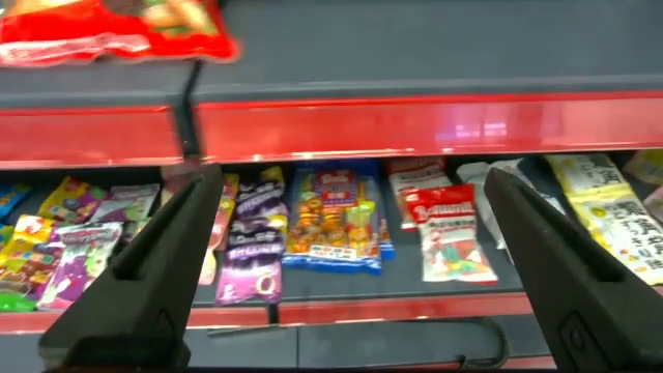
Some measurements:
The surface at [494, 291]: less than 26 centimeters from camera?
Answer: No
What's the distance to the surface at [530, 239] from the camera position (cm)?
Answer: Around 9.8 centimeters
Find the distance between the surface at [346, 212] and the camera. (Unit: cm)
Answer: Around 56.9 centimeters
